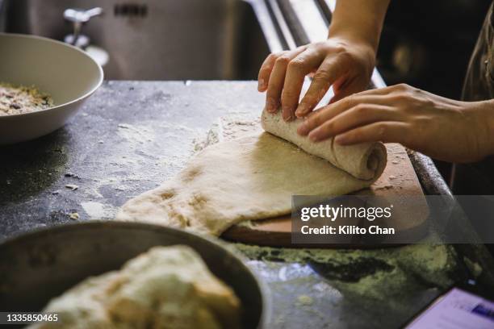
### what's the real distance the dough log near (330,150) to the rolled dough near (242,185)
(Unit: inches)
about 4.4 in

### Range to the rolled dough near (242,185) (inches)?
about 40.3 in

